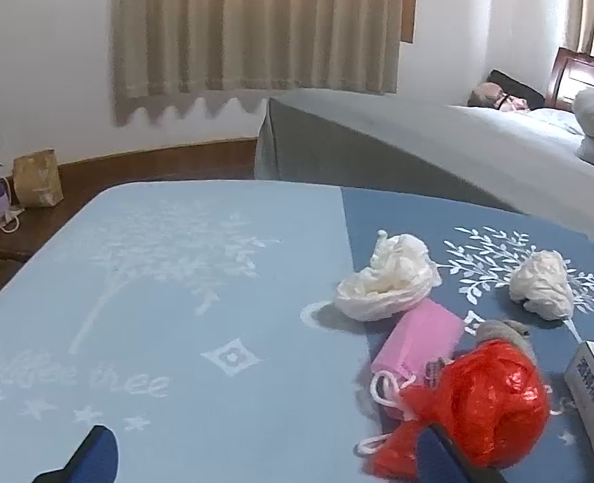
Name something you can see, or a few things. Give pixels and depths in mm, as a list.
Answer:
- grey bed [504,171]: 840 mm

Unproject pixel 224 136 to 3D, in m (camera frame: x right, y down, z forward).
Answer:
(-0.365, -0.553, 2.083)

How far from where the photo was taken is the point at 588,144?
4.640 feet

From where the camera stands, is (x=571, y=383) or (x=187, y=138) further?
(x=187, y=138)

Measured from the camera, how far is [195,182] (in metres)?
0.456

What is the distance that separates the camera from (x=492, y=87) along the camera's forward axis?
2.536m

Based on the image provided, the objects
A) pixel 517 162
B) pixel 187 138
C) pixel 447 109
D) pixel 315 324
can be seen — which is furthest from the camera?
pixel 187 138

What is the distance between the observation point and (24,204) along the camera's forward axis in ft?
5.322

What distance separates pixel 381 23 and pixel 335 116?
1.175 meters

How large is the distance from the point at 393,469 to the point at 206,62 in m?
1.991

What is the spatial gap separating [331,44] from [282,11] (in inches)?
12.42

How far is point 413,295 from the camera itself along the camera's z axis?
9.08 inches

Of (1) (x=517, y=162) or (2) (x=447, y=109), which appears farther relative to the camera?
(2) (x=447, y=109)

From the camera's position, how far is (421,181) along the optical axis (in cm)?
95.5

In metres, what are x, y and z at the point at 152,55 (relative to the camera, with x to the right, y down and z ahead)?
(-0.633, -0.880, 1.693)

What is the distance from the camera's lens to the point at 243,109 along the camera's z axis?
2.056 meters

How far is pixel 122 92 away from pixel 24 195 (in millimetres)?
653

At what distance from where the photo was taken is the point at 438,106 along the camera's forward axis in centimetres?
170.4
